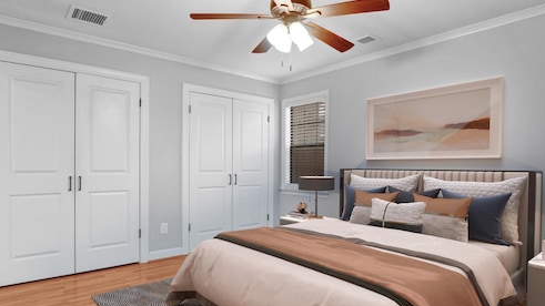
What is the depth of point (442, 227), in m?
2.773
